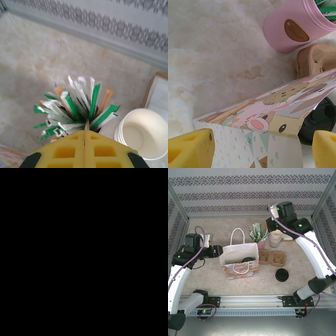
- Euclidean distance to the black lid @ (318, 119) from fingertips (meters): 0.206
